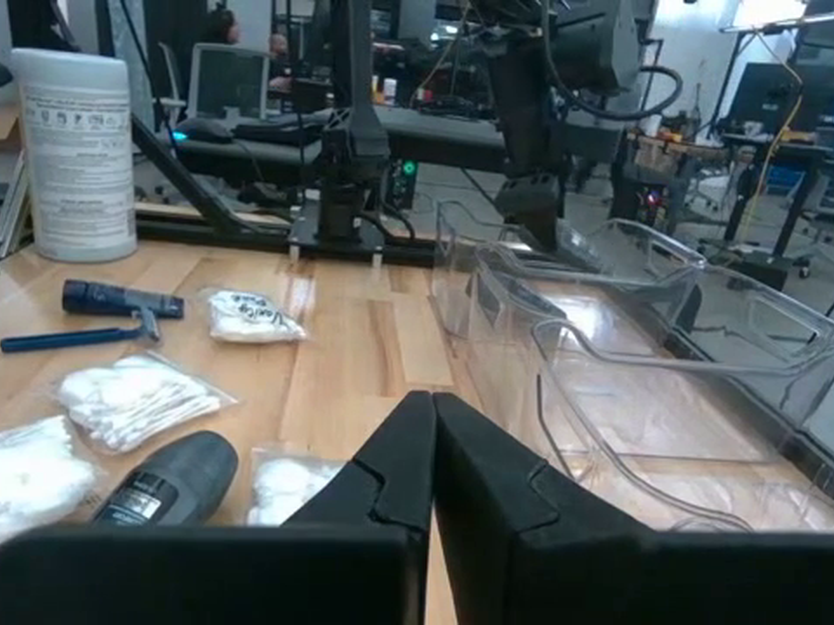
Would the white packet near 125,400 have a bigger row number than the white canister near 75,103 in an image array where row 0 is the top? yes
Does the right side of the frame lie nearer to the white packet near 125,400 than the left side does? no
